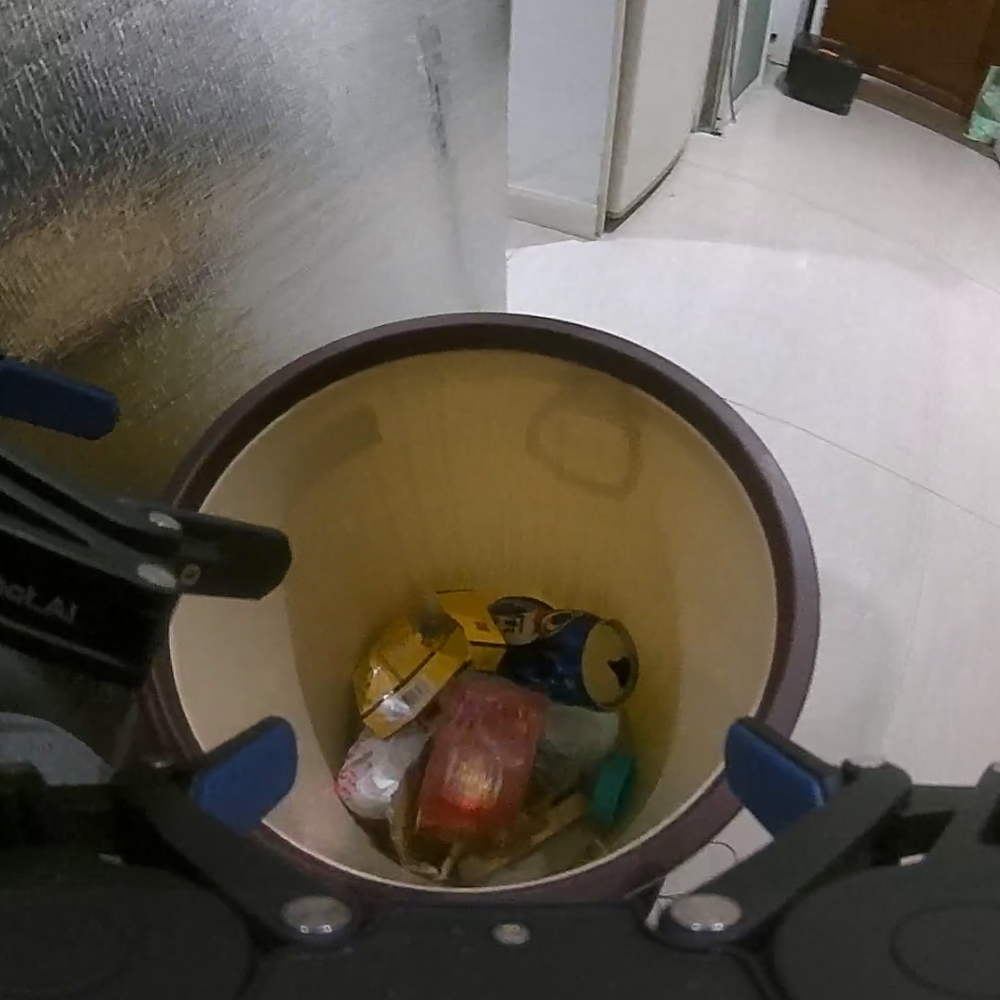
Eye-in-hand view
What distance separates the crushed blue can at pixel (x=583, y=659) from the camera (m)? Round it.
0.39 metres

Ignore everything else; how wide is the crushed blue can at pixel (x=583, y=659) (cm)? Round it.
7 centimetres

